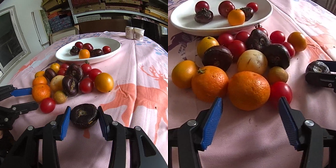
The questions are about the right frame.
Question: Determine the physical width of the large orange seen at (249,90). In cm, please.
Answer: It measures about 4.6 centimetres.

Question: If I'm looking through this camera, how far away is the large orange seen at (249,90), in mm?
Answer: The depth is 120 millimetres.

